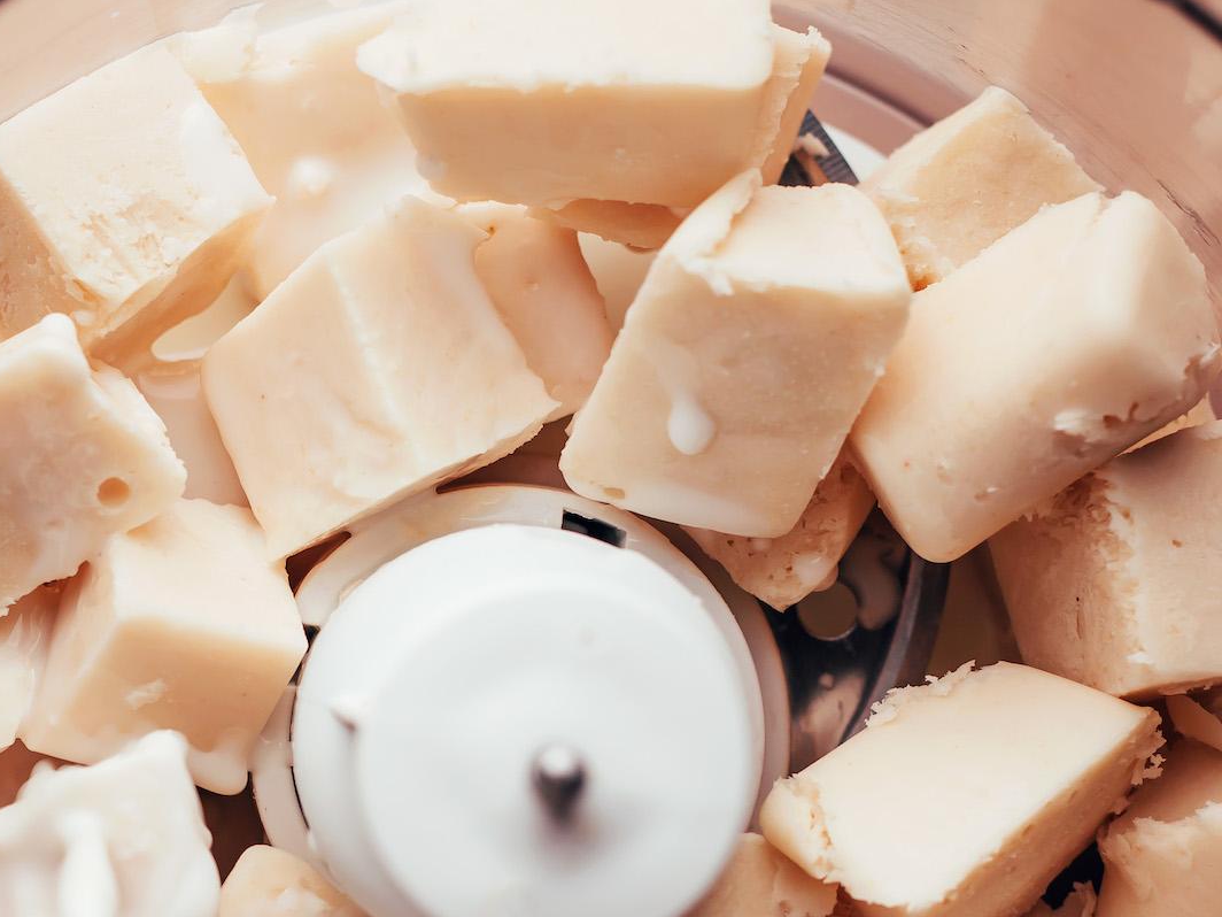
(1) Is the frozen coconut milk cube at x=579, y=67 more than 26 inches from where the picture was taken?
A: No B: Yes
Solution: A
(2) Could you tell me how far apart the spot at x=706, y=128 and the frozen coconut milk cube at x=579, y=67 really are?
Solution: 0.5 inches.
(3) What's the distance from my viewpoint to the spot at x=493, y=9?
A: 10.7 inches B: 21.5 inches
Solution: A
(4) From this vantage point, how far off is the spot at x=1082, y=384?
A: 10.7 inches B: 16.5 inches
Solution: A
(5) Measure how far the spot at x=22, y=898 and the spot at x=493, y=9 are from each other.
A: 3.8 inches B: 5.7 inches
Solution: A
